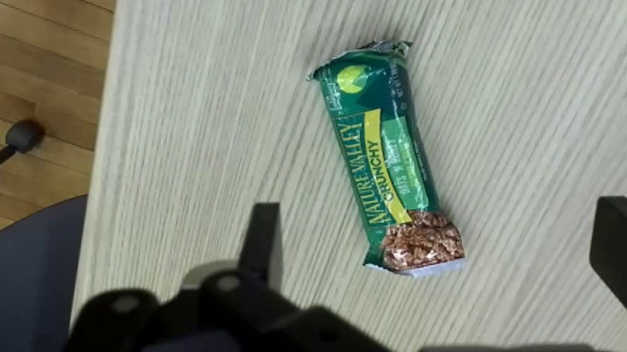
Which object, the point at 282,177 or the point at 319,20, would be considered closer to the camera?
the point at 319,20

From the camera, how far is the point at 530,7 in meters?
0.27

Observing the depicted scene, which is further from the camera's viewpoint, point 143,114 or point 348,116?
point 143,114

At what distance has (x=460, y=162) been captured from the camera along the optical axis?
1.028 feet

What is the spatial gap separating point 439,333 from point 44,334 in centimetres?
61.9

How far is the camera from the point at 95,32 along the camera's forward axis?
1.07 metres

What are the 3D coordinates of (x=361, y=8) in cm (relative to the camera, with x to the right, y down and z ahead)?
(2.4, -8.3, 28.3)

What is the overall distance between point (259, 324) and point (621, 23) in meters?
0.25

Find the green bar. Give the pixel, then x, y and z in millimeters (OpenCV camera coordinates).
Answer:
[383, 164], at (35, -6, 293)

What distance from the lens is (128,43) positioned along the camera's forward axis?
12.04 inches

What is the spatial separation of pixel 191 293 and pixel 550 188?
0.816ft

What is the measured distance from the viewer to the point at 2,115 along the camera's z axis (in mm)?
1168

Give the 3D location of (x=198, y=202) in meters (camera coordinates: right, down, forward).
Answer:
(-0.068, 0.016, 0.346)

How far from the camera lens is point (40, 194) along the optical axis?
1240 millimetres

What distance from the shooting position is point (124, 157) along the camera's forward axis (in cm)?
33.7

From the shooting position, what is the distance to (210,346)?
0.11 metres

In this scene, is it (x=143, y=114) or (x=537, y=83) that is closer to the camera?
(x=537, y=83)

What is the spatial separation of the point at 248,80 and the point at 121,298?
0.21 meters
